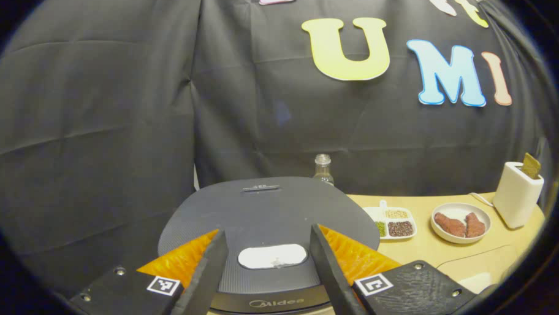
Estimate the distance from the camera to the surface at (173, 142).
76.3cm
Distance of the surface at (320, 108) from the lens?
70.3cm
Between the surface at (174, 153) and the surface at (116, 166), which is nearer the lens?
The surface at (116, 166)
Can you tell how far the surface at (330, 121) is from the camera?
70.5cm
